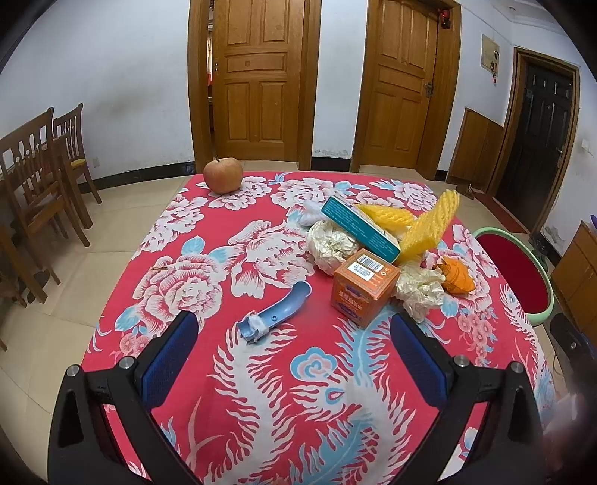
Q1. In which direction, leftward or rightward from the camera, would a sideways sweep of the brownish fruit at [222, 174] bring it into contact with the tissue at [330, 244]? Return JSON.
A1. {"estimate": "rightward"}

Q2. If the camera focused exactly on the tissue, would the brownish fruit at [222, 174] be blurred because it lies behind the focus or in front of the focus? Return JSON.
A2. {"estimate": "behind the focus"}

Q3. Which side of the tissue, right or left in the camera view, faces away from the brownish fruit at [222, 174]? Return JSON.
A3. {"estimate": "right"}

